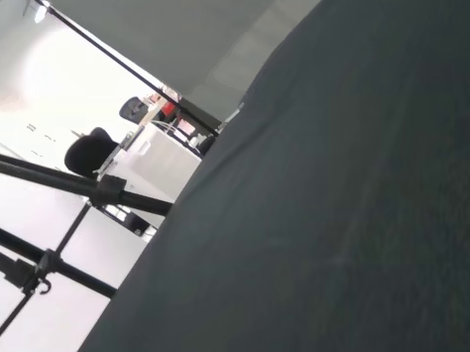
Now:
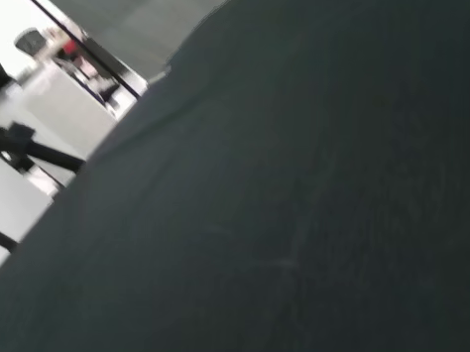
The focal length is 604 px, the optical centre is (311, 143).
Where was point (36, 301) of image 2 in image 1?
[130, 336]
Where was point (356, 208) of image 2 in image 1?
[409, 189]
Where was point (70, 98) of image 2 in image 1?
[170, 155]
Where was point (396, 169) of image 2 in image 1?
[447, 142]
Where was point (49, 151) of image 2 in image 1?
[141, 198]
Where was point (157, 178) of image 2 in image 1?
[231, 203]
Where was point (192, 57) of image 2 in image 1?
[263, 88]
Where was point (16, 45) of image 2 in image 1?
[121, 114]
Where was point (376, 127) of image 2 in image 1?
[427, 107]
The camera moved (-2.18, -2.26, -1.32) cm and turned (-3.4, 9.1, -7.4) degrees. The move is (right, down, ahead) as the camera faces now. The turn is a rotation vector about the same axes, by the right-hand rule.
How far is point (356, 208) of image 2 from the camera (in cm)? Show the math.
In image 1: (409, 189)
Lens distortion: small
Without the rotation = (409, 189) rotated by (3.4, -9.1, 7.4) degrees = (308, 159)
Parallax in y = 159 - 208 = -49 px
Pixels from centre = 159 - 143 = 16 px
Depth = (focal length * move down - pixels from centre * move ahead) / parallax = (604 * (-2.26) - 16 * (-1.32)) / (-49) = (-1365.04 - (-21.12)) / (-49) = -1343.92 / (-49) = 27.4 cm
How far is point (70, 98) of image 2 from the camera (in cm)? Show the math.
In image 1: (170, 155)
Lens distortion: small
Without the rotation = (170, 155) rotated by (3.4, -9.1, 7.4) degrees = (66, 93)
Parallax in y = 93 - 98 = -5 px, too small to triangulate
Depth: about 243.9 cm
